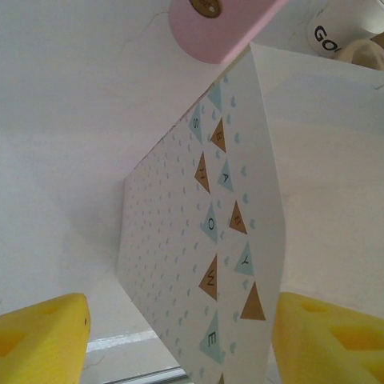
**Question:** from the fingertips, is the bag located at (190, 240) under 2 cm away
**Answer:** Nope.

